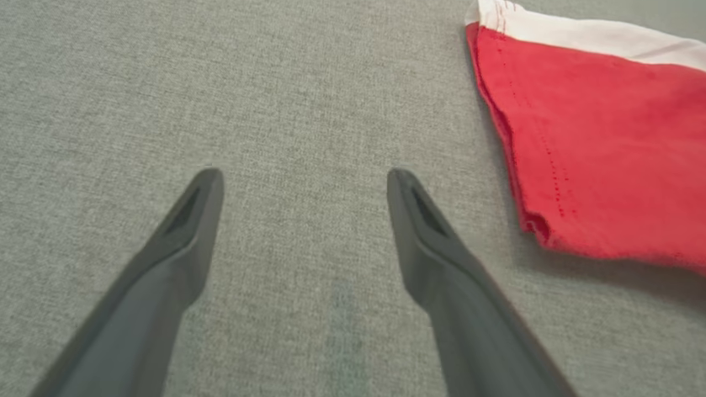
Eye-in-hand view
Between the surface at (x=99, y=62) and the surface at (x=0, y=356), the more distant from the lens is the surface at (x=99, y=62).
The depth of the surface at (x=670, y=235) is 176 millimeters.
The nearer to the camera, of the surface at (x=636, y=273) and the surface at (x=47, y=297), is the surface at (x=47, y=297).
